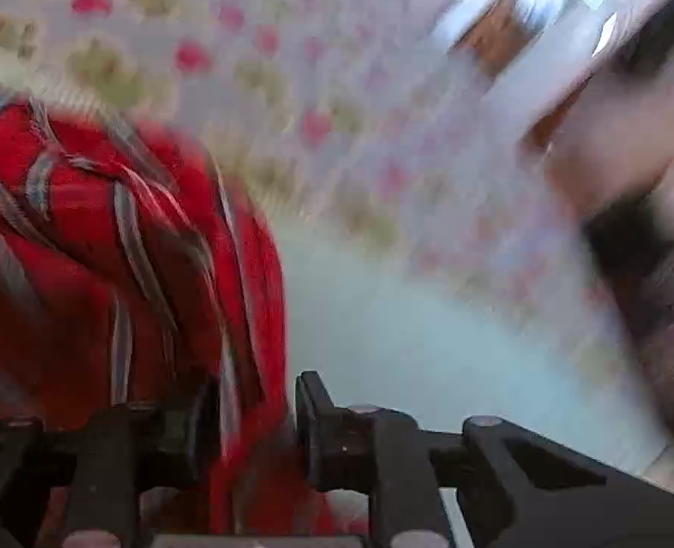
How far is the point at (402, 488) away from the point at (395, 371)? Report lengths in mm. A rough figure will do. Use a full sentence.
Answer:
As the crow flies, the point at (402, 488) to the point at (395, 371) is 195mm.
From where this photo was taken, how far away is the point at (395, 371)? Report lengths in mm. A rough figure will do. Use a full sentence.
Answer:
The point at (395, 371) has a depth from the camera of 266mm.
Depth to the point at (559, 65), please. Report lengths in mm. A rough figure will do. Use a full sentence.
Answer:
The depth of the point at (559, 65) is 1931mm.
